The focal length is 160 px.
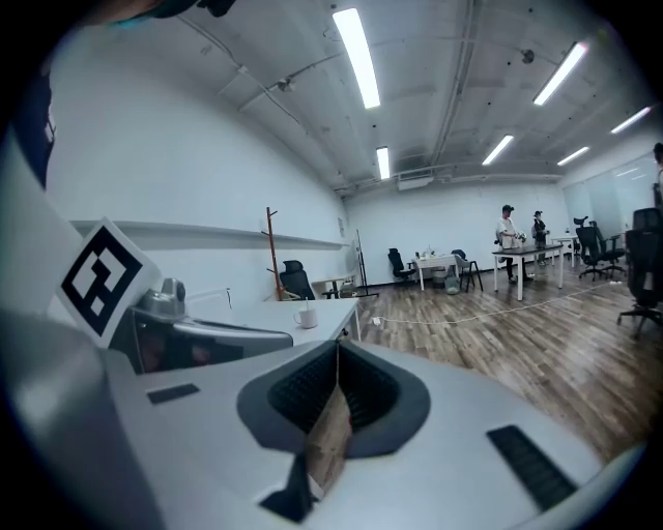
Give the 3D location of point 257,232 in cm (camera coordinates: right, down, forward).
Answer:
(-84.3, -33.8, 151.8)

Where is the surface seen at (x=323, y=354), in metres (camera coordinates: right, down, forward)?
(-0.009, 0.056, 0.089)

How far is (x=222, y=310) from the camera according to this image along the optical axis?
0.663 meters

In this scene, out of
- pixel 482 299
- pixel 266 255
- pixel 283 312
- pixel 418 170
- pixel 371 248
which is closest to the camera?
pixel 283 312

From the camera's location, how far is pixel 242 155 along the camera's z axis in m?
1.354

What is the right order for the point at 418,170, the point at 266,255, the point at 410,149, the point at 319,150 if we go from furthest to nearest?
the point at 418,170 > the point at 410,149 > the point at 319,150 > the point at 266,255

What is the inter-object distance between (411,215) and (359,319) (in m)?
3.375

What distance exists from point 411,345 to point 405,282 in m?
3.082

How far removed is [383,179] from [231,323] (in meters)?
4.529

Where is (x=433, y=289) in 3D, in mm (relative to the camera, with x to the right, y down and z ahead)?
(2189, 567, 3243)

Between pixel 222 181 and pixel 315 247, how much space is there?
1997 mm

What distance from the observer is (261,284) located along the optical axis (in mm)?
1652

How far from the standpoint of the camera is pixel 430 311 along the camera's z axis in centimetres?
222.0

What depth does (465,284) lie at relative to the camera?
299.3cm

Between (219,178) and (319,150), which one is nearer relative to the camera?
(219,178)

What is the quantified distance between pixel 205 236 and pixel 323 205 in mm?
2619

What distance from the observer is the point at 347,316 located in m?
0.845

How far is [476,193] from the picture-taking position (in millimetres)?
3391

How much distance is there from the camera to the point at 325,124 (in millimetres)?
2100

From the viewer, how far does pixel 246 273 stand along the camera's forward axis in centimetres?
147.5

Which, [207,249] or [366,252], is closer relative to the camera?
[207,249]

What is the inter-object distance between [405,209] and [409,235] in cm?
77.8
